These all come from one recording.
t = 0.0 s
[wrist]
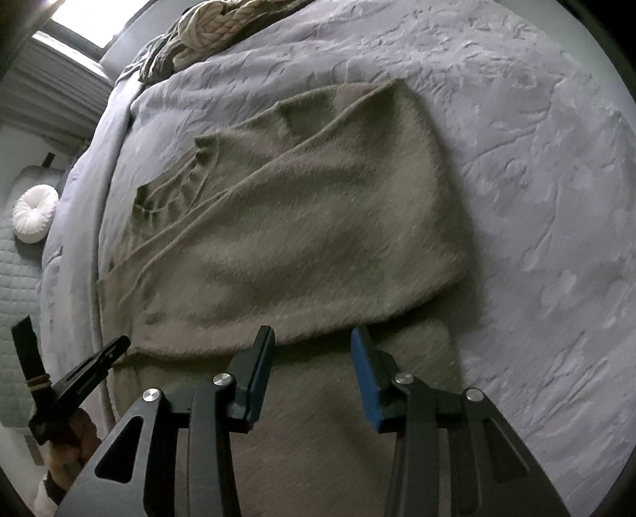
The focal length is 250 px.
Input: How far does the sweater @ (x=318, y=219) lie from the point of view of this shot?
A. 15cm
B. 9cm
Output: A
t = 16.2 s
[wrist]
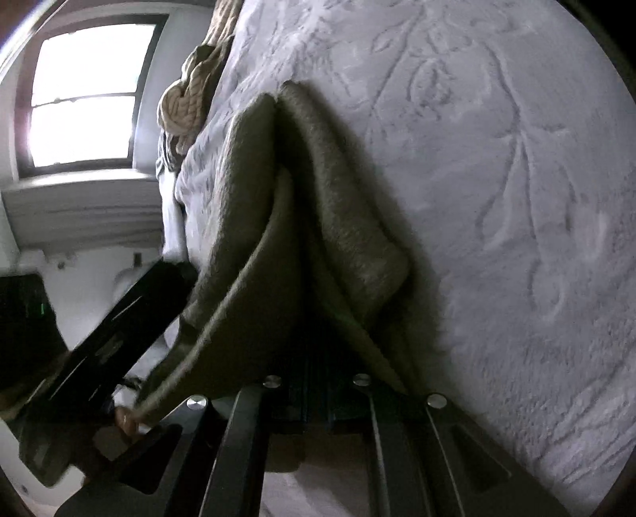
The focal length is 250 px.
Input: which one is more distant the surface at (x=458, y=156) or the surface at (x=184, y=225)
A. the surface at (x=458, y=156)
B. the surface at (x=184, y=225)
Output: B
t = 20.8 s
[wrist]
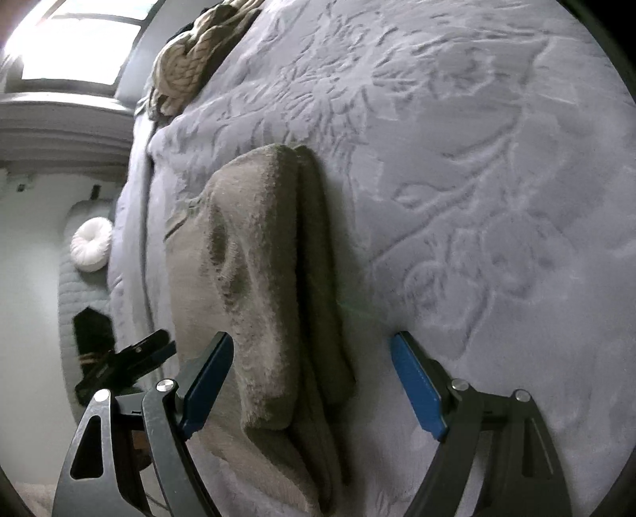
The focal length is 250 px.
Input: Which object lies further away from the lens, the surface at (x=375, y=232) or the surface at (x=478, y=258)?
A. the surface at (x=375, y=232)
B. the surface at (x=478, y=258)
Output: A
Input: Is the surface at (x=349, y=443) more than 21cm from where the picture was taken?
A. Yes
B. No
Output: B
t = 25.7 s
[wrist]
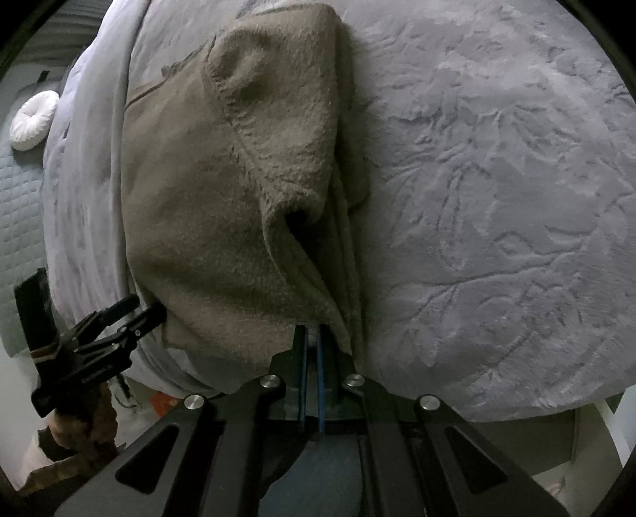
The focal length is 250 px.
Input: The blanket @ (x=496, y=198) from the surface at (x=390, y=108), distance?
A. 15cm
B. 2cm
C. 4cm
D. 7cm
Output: D
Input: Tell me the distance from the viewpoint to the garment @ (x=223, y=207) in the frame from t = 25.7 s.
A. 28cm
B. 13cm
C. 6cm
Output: B
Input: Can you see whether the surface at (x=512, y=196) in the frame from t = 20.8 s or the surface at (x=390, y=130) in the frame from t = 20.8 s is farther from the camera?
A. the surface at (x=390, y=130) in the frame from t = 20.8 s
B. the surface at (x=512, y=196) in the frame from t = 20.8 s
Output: A
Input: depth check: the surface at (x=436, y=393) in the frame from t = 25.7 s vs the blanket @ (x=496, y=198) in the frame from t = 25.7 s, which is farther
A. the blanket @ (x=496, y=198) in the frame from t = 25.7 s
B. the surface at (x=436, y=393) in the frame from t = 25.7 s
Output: B
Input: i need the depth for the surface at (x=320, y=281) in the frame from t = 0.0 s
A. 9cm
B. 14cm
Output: B
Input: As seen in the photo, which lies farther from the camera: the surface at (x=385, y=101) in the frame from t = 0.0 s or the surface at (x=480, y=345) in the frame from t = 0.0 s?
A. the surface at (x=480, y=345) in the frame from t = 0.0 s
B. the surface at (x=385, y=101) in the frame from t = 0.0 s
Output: B
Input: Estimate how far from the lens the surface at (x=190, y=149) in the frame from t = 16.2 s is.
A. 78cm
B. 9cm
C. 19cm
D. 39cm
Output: D
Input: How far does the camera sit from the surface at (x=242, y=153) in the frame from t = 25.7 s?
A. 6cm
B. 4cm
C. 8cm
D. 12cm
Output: D
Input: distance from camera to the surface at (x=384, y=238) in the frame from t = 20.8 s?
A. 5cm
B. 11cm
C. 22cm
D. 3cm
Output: B
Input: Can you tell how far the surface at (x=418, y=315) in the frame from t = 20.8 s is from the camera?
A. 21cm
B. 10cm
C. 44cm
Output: B
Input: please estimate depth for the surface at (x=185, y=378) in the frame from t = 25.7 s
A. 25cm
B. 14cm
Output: A
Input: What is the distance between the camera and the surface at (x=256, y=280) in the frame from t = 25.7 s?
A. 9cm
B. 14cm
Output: B
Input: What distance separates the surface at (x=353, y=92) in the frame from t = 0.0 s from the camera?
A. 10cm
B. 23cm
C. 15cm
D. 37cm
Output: C
